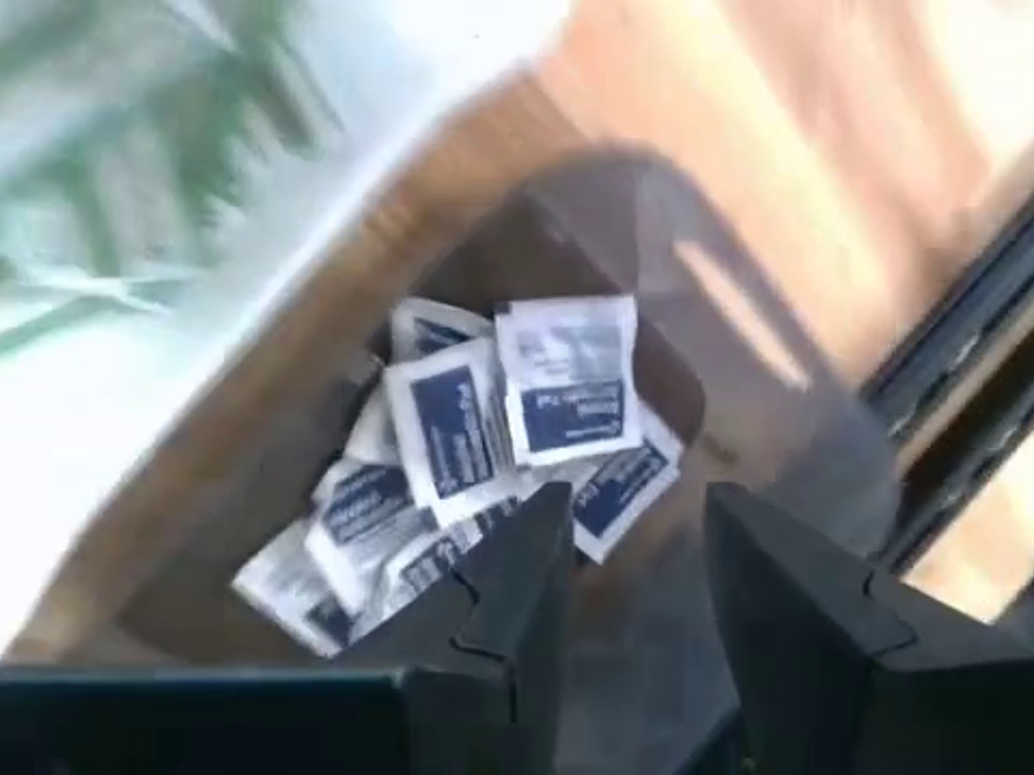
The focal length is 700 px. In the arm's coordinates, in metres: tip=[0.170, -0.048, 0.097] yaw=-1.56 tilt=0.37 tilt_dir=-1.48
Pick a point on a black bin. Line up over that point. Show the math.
Black bin: at (623, 214)
Going straight down, the gripper lands at: (484, 338)
Error right in the picture ≈ 0.046 m
Error up in the picture ≈ 0.035 m
Picture right, in the arm's axes = (cos(yaw), sin(yaw)) = (cos(-1.56), sin(-1.56)) = (0.011, -1.000)
Picture up, in the arm's axes = (-sin(yaw), cos(yaw)) = (1.000, 0.011)
Move = error right × picture right + error up × picture up = 0.046 × (0.011, -1.000) + 0.035 × (1.000, 0.011) = (0.036, -0.046) m
New position = tip + move = (0.170, -0.048) + (0.036, -0.046) = (0.206, -0.094) m
Distance to move = √(0.036² + (-0.046)²) = 0.058 m
Already lined up (within 0.02 m)? 0.058 ≥ 0.02, so no
